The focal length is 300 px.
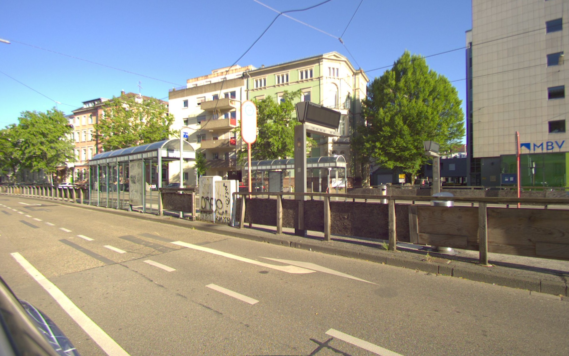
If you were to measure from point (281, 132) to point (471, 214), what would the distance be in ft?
87.5

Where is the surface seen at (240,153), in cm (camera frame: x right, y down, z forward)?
(-466, -261, 3455)

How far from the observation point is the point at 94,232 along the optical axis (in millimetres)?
8757

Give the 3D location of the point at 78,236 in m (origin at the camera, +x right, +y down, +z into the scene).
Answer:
(-5.52, 1.58, 8.09)

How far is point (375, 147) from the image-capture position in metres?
33.4

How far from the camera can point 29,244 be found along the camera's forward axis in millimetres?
7187

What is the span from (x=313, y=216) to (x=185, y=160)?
8183 millimetres

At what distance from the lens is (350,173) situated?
39.0 m

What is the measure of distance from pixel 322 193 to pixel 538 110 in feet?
116

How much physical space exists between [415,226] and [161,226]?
7.61m

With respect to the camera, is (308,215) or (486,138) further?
(486,138)

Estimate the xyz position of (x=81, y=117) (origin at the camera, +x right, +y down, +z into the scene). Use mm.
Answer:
(-40187, -11695, 59791)

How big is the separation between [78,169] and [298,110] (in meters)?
67.0

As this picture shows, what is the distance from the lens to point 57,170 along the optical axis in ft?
209

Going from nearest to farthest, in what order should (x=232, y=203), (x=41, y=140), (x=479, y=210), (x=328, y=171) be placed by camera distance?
(x=479, y=210), (x=232, y=203), (x=328, y=171), (x=41, y=140)

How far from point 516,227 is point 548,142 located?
3049 cm

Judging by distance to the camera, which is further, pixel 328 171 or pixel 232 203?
pixel 328 171

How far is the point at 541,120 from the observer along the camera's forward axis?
98.3 feet

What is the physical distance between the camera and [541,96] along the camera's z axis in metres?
29.9

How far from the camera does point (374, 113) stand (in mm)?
32865

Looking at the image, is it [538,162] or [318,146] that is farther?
[318,146]

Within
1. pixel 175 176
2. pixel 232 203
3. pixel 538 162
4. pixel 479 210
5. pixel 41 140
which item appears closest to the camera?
pixel 479 210

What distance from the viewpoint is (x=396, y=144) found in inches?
1152
